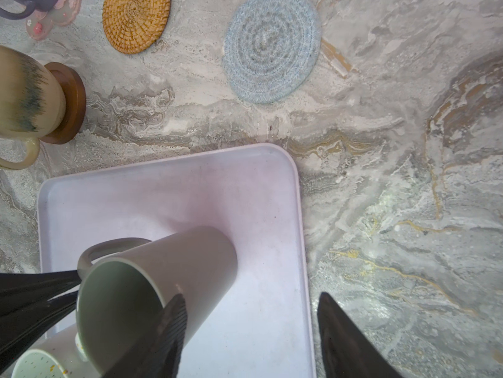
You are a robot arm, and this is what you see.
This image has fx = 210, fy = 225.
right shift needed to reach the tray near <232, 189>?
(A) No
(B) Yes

(A)

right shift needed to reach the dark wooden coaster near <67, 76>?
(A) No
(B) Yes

(A)

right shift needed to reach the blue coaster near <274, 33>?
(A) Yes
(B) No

(A)

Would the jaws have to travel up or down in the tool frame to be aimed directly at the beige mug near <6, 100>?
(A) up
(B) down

(A)

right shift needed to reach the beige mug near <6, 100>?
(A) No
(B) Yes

(A)

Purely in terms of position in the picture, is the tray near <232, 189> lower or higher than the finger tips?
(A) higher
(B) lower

(A)

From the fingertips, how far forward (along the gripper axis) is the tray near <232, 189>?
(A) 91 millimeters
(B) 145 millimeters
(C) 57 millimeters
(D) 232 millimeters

(B)

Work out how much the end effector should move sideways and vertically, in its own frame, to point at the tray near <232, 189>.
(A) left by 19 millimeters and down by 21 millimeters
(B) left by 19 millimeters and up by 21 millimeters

(A)

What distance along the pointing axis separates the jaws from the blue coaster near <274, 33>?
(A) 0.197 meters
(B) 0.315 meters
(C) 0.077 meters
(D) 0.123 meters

(A)

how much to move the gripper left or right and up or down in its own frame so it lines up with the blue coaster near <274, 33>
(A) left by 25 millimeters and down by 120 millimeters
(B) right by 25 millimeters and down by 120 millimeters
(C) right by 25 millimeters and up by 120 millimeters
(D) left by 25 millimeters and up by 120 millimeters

(C)

